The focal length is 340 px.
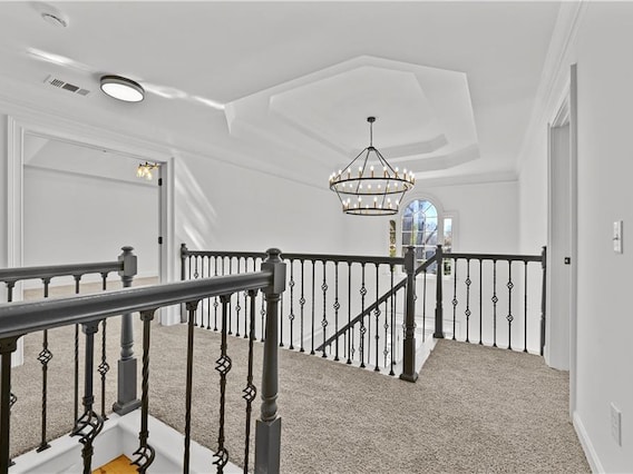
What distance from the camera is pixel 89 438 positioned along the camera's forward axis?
954 millimetres

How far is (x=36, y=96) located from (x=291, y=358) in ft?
10.5

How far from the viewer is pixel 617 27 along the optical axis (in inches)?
51.9

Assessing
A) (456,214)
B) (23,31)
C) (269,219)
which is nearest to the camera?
(23,31)

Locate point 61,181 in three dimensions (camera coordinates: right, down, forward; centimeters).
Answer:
(-524, -114, 717)

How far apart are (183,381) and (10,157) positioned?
2.37 meters

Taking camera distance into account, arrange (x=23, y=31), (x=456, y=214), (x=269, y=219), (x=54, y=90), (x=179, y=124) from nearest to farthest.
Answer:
(x=23, y=31)
(x=54, y=90)
(x=179, y=124)
(x=269, y=219)
(x=456, y=214)

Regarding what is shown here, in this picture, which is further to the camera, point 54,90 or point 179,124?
point 179,124

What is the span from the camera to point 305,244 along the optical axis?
258 inches

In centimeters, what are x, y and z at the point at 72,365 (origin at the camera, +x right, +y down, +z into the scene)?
(-201, 107, 288)

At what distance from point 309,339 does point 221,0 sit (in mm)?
5397

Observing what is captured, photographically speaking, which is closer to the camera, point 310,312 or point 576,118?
point 576,118

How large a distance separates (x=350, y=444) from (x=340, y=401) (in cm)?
45

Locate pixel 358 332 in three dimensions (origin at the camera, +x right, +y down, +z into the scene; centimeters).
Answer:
(92, 207, 731)

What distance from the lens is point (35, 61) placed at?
8.75ft

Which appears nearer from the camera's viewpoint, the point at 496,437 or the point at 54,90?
the point at 496,437

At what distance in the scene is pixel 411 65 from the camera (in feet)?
9.04

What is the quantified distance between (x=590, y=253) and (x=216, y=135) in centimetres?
404

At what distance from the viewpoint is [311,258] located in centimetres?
301

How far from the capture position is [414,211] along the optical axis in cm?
723

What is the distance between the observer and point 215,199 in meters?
4.66

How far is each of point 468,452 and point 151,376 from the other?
2242 millimetres

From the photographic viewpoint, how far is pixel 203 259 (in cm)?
418
